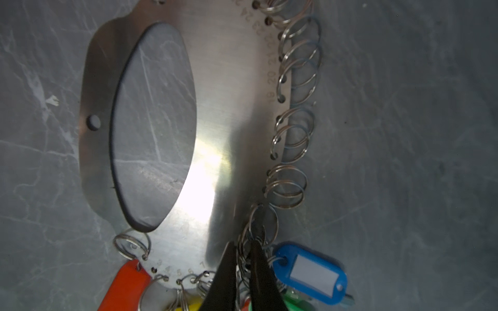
Where does the blue tag seen at (310, 271) sit laterally compared with the fingertips? No need to be exact.
=> Best guess: 45 millimeters to the right.
Along the approach axis only, how far from the fingertips to the blue tag seen at (310, 271)? No need to be exact.
=> About 6 millimeters.
How far away is the orange tag seen at (124, 285) from the hand's fingertips? No need to be exact.
=> approx 78 millimeters
In the end effector frame, what up/down move lines me up with the blue tag seen at (310, 271)? No need to be exact.
=> Nudge it 29 millimeters down.
